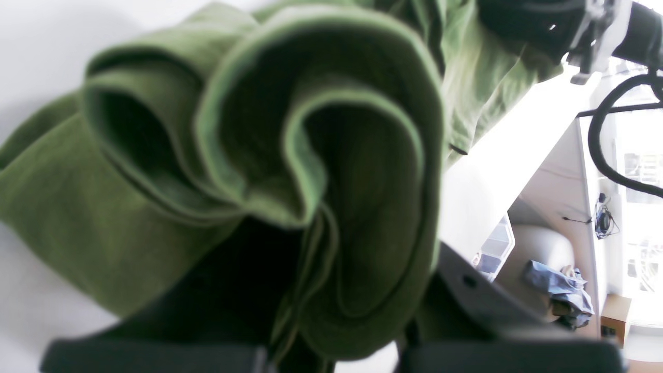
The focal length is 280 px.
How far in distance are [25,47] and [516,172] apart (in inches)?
17.27

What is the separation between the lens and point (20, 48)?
0.350 ft

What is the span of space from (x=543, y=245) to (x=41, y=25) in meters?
1.803

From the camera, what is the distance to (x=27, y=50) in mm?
108

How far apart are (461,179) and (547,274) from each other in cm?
146.0

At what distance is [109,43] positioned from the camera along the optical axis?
122 mm

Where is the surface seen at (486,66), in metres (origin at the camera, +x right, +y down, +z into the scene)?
(0.149, -0.123, 0.279)

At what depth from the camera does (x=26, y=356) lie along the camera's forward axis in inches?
4.53

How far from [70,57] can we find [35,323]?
11.3cm

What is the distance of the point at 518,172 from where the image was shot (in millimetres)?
365

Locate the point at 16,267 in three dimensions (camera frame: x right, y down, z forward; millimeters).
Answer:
(-132, 32, 113)

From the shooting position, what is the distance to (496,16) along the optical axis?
0.260m

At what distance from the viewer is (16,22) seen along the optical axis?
10.5cm

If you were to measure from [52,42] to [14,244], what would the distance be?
84 millimetres

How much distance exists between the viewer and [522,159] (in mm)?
370

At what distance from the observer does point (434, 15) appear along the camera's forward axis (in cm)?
19.9

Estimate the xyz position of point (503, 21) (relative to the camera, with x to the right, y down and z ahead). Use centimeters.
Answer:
(15.6, -15.7, 26.1)
